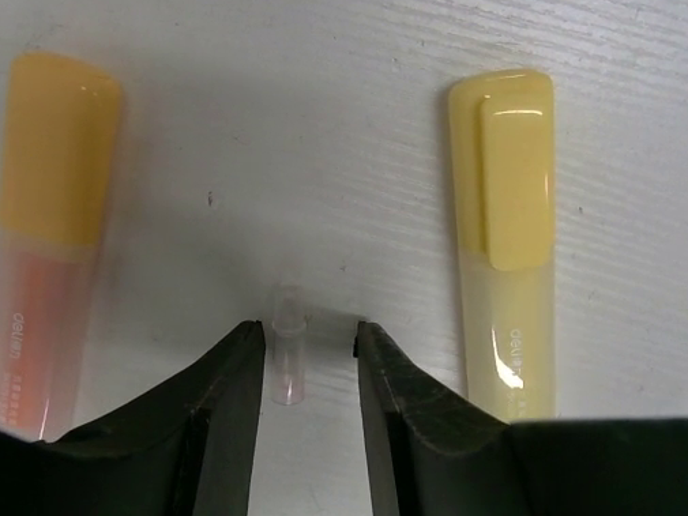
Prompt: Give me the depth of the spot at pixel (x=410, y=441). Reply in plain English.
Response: It's about 6.7 centimeters away.

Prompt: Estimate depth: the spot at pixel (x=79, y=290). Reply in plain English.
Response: Around 13.5 centimeters.

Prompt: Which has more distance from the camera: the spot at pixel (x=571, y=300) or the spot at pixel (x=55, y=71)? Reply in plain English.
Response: I'd go with the spot at pixel (x=571, y=300).

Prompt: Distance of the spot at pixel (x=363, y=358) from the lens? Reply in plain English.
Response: Around 12.7 centimeters.

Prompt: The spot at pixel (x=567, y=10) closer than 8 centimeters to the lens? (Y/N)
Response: N

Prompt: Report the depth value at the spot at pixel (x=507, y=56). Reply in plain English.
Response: 12.8 centimeters or so.

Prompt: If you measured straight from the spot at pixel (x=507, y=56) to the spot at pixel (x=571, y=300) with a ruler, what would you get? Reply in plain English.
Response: I'd say 6.7 centimeters.

